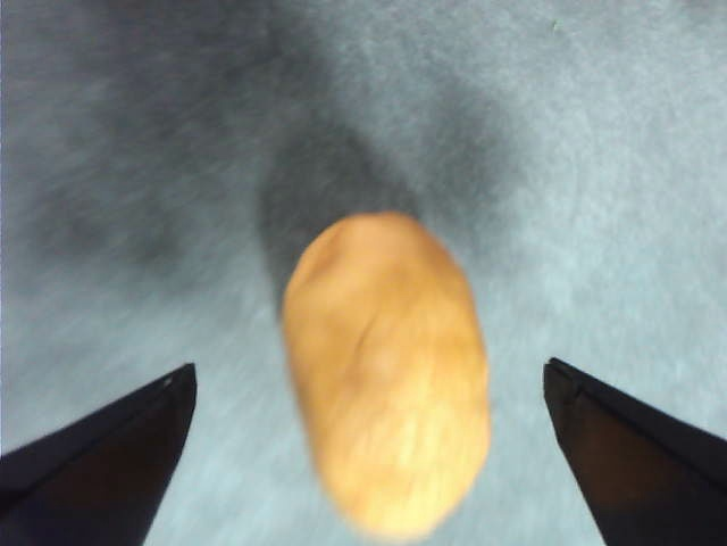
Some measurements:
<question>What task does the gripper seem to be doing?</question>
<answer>Reaching to pick up a potato-like object.</answer>
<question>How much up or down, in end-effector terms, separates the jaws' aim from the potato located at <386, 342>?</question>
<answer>up 1.1 centimetres</answer>
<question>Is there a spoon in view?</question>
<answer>No, there isn't.</answer>
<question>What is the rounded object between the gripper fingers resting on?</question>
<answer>It is resting on a grey-blue surface.</answer>
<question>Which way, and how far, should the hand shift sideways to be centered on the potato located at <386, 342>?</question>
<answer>right 0.4 centimetres</answer>
